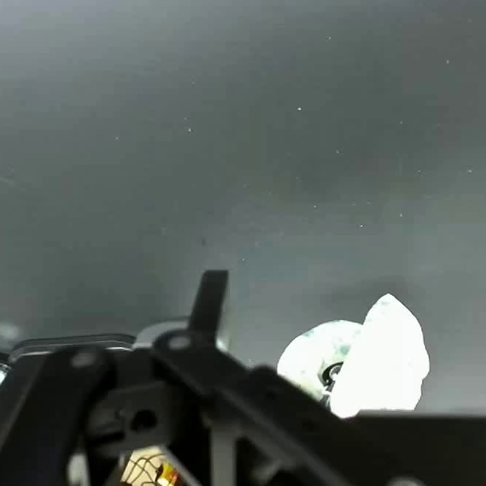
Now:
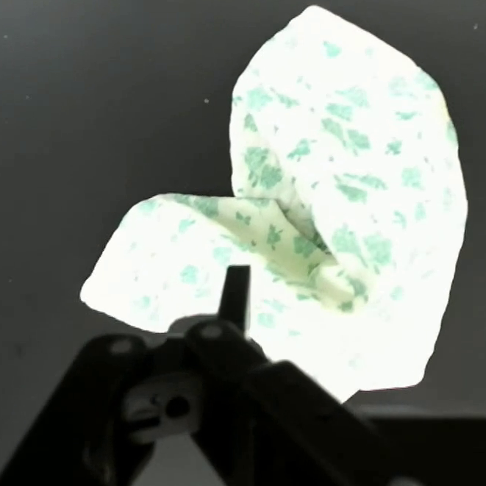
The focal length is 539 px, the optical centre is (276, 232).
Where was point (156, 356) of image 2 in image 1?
on the gripper
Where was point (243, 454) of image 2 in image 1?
on the gripper
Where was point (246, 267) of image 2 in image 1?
moved
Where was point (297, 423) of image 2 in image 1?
on the gripper
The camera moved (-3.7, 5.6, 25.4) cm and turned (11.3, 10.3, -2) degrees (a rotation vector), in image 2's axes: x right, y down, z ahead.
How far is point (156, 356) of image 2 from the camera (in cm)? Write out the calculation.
Match in image 1: it moves with the camera, so can't triangulate
Depth by eye ≈ 11.8 cm
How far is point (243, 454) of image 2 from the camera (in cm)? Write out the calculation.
Match in image 1: it moves with the camera, so can't triangulate
Depth by eye ≈ 10.0 cm
